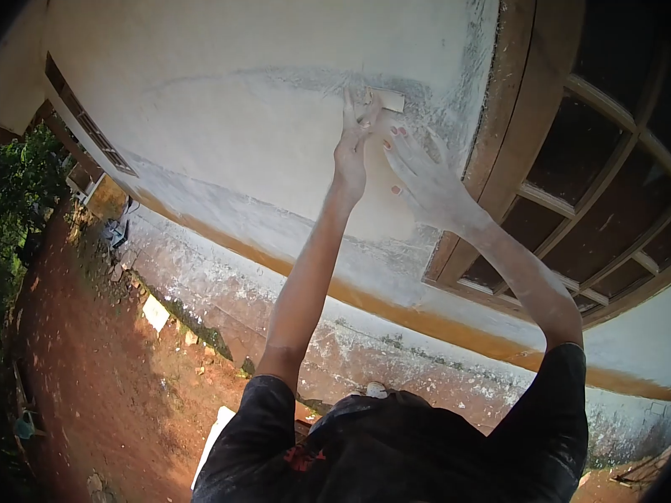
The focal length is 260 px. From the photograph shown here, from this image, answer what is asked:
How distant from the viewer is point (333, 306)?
174.8cm

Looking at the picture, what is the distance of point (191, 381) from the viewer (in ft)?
5.533

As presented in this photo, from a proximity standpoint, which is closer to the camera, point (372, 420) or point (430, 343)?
point (372, 420)

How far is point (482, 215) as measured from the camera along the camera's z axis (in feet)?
1.070

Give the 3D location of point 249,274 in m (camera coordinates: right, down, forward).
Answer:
(-0.660, 0.175, 1.890)

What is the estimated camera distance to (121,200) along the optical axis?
9.048ft

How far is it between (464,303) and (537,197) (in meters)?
0.608

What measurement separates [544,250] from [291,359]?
56.1 cm

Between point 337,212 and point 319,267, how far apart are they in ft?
0.256

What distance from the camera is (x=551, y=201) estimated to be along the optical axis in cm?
33.8

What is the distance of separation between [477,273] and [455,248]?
0.158 m

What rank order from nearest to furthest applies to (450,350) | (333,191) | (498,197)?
(333,191), (498,197), (450,350)

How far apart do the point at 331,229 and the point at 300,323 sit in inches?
5.58

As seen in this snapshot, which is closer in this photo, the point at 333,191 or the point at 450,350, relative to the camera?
the point at 333,191

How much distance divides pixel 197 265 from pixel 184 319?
19.64 inches

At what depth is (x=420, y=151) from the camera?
34.7 cm

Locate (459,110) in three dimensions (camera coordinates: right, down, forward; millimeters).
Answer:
(181, -205, 301)

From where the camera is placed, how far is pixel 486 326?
935mm

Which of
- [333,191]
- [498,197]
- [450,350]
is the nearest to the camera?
[333,191]

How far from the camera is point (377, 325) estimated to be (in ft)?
5.199

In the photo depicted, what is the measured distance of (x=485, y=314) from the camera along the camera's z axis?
852mm

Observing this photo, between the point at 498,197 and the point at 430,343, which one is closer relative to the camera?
the point at 498,197

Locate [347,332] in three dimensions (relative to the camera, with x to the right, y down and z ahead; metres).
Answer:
(0.077, 0.524, 1.603)
